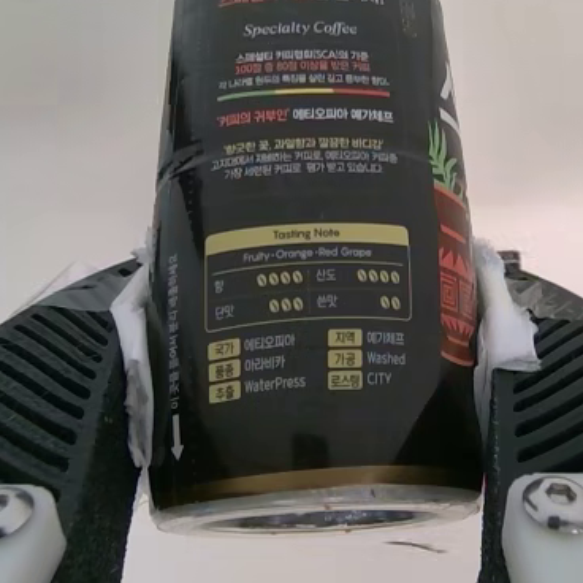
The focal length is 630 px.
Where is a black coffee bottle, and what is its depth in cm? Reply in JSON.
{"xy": [312, 203], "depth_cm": 9.6}
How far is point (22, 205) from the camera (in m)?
0.321
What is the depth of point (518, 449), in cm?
7.6
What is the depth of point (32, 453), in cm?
7.6
